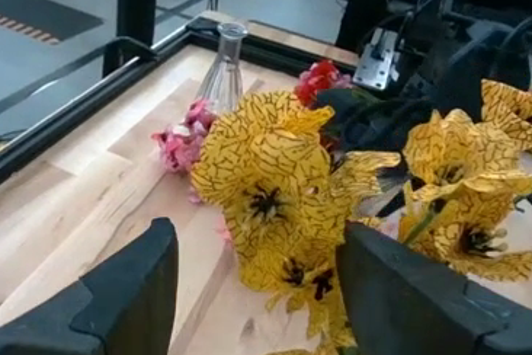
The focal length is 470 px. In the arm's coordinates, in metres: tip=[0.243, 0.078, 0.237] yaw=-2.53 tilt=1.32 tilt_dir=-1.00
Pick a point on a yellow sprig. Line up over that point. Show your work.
Yellow sprig: pixel (285, 168)
Where the gripper would land: (254, 258)
Offset right in the image ~ 0.005 m
Offset up in the image ~ 0.010 m
Image right, in the arm's axes = (cos(yaw), sin(yaw)) = (cos(-2.53), sin(-2.53)) = (-0.819, -0.574)
Image up, in the arm's axes = (-sin(yaw), cos(yaw)) = (0.574, -0.819)
Move = offset right * image right + offset up * image up = 0.005 * (-0.819, -0.574) + 0.010 * (0.574, -0.819) = (0.002, -0.011) m
Target = tip + move = (0.243, 0.078) + (0.002, -0.011) = (0.245, 0.067) m
Length of the move = sqrt(0.002**2 + (-0.011)**2) = 0.011 m
Lined up already (within 0.02 m)? 0.011 < 0.02, so yes
